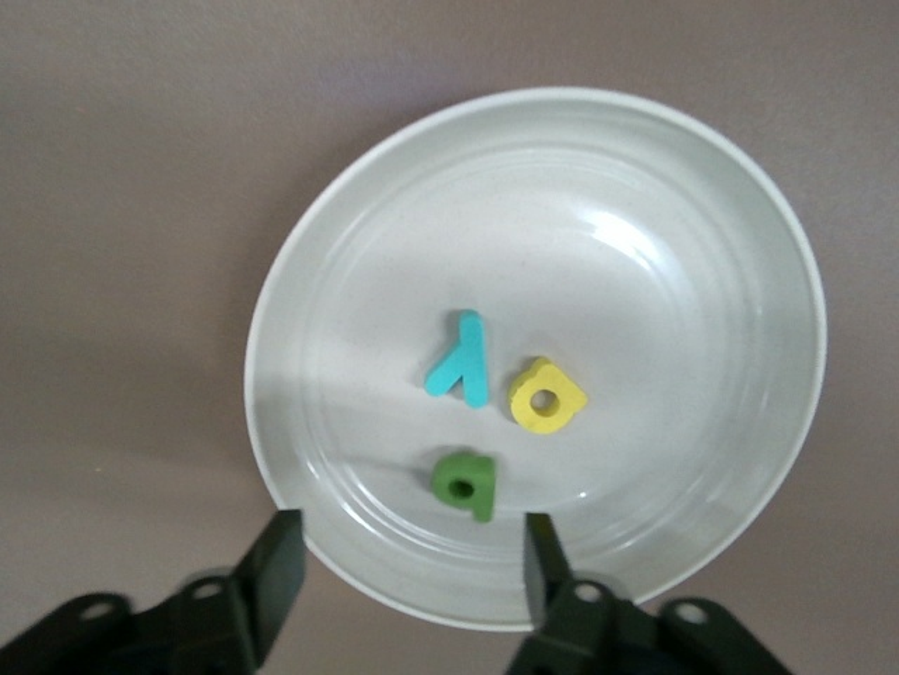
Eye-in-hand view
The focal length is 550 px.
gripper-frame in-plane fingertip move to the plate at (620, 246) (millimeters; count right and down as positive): (69, -89)
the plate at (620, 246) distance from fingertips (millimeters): 118
